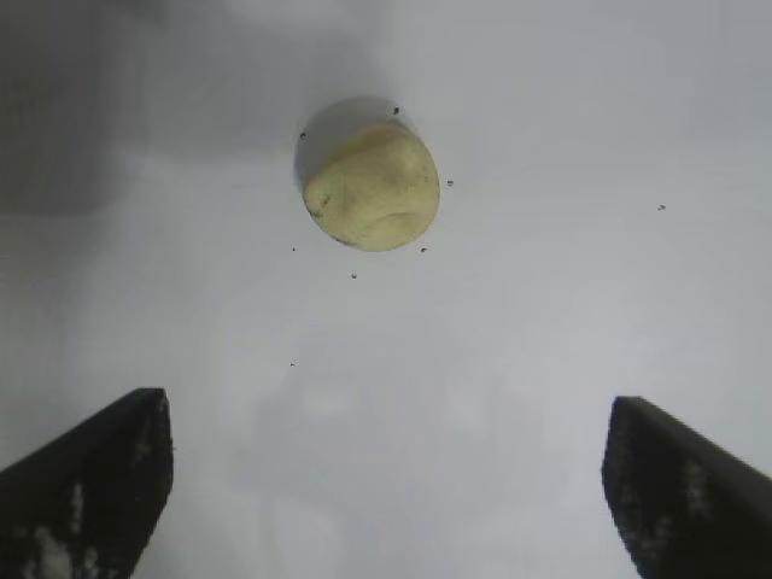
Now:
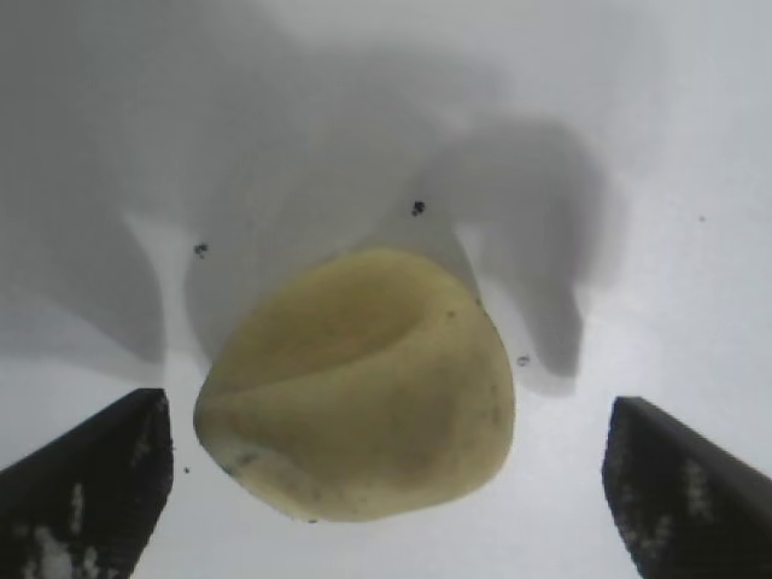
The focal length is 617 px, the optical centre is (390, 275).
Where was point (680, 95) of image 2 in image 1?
[501, 54]
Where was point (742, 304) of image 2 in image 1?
[545, 147]
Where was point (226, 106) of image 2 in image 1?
[314, 70]
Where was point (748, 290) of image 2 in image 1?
[546, 140]
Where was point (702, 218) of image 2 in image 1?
[519, 107]
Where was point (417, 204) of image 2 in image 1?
[396, 109]
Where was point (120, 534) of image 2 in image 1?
on the gripper
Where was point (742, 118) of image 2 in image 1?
[529, 62]
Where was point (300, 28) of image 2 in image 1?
[344, 36]
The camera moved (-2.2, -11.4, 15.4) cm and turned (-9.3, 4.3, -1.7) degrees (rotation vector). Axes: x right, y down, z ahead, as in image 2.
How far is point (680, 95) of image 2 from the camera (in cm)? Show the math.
In image 1: (501, 54)
Lens distortion: small
Corrected for the turn = (501, 54) rotated by (9.3, -4.3, 1.7) degrees = (469, -61)
Shift in x = 469 − 680 = -211 px
Pixels from centre = 469 − 390 = 79 px
Depth = (focal length × move right − pixels from centre × move ahead) ÷ shift = (617 × (-2.2) − 79 × 15.4) ÷ (-211) = (-1357.4 − 1216.6) ÷ (-211) = -2574 ÷ (-211) = 12.2 cm
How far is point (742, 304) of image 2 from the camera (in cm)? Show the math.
In image 1: (545, 147)
Lens distortion: small
Corrected for the turn = (545, 147) rotated by (9.3, -4.3, 1.7) degrees = (508, 45)
Shift in y = 45 − 304 = -259 px
Pixels from centre = 45 − 275 = -230 px
Depth = (focal length × move down − pixels from centre × move ahead) ÷ shift = (617 × (-11.4) − (-230) × 15.4) ÷ (-259) = (-7033.8 − (-3542)) ÷ (-259) = -3491.8 ÷ (-259) = 13.5 cm
